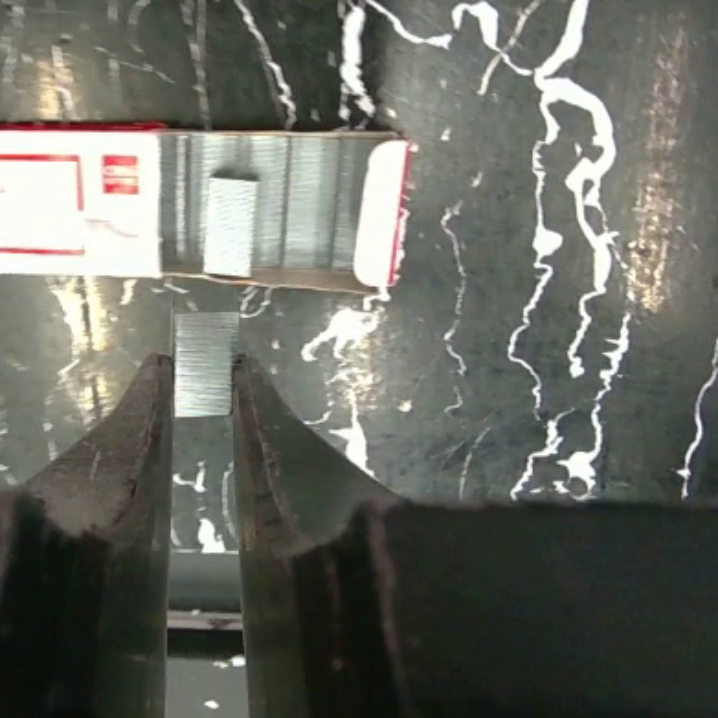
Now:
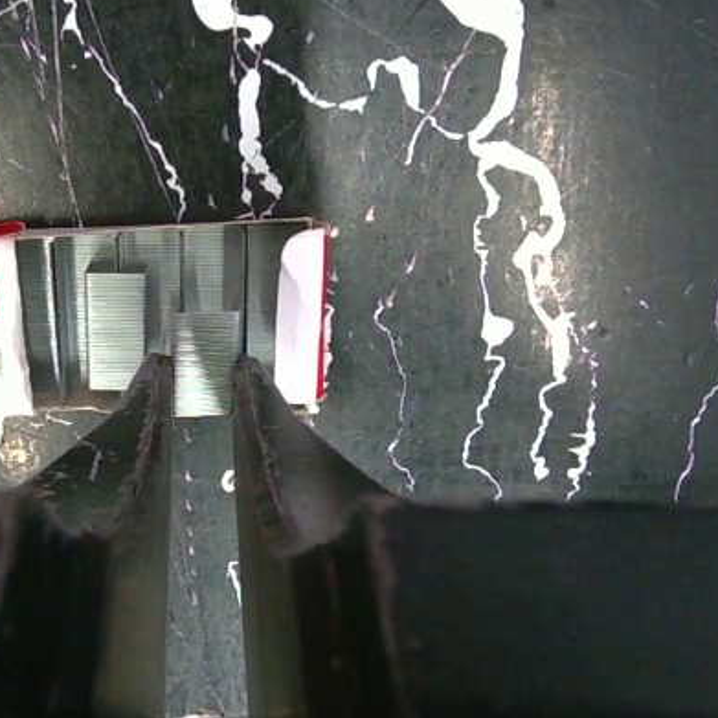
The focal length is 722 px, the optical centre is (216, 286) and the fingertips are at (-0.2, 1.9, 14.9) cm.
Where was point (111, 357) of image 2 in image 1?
[224, 242]
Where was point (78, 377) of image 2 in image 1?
[196, 251]
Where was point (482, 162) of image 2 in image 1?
[545, 95]
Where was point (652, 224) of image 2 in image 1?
[694, 159]
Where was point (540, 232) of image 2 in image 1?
[592, 159]
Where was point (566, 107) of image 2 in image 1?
[623, 51]
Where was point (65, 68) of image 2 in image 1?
[208, 0]
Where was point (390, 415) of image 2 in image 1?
[448, 308]
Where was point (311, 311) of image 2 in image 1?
[388, 214]
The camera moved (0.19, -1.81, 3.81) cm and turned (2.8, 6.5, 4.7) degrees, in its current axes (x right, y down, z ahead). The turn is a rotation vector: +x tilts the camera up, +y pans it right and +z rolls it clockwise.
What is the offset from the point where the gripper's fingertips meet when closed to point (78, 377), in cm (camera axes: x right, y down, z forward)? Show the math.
Match in image 1: (196, 251)
Lens distortion: small
Corrected for the turn = (196, 251) rotated by (-2.8, -6.5, -4.7) degrees = (112, 291)
Parallax in y = 291 − 377 = -86 px
Pixels from centre = 291 − 286 = 5 px
Depth = (focal length × move down − pixels from centre × move ahead) / parallax = (722 × (-1.81) − 5 × 3.81) / (-86) = (-1306.82 − 19.05) / (-86) = -1325.87 / (-86) = 15.4 cm
Right of the camera = (x − centre x) × depth / focal length = (78 − 216) × 15.4 / 722 = -2.9 cm
Down from the camera = (y − centre y) × depth / focal length = (377 − 286) × 15.4 / 722 = 1.9 cm
Offset = (right, down, depth) − fingertips = (-2.9, 1.9, 15.4) − (-0.2, 1.9, 14.9) = (-2.7, 0.0, 0.5) cm
Between the fingers? maybe
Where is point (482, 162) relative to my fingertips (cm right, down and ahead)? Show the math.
Match in image 1: (545, 95)
Lens distortion: small
Corrected for the turn = (545, 95) rotated by (-2.8, -6.5, -4.7) degrees = (433, 118)
Parallax in x = 433 − 482 = -49 px
Pixels from centre = 433 − 216 = 217 px
Depth = (focal length × move right − pixels from centre × move ahead) / parallax = (722 × 0.19 − 217 × 3.81) / (-49) = (137.18 − 826.77) / (-49) = -689.59 / (-49) = 14.1 cm
Right of the camera = (x − centre x) × depth / focal length = (482 − 216) × 14.1 / 722 = 5.2 cm
Down from the camera = (y − centre y) × depth / focal length = (162 − 286) × 14.1 / 722 = -2.4 cm
Offset = (right, down, depth) − fingertips = (5.2, -2.4, 14.1) − (-0.2, 1.9, 14.9) = (5.4, -4.3, -0.8) cm
Between the fingers? no
